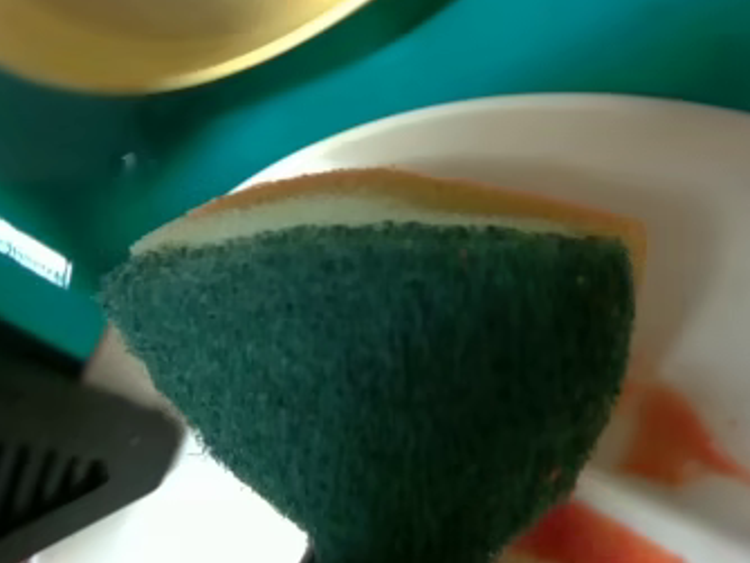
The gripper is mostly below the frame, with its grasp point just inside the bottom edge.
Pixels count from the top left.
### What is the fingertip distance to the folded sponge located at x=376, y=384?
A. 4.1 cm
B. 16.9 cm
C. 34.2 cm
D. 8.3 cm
A. 4.1 cm

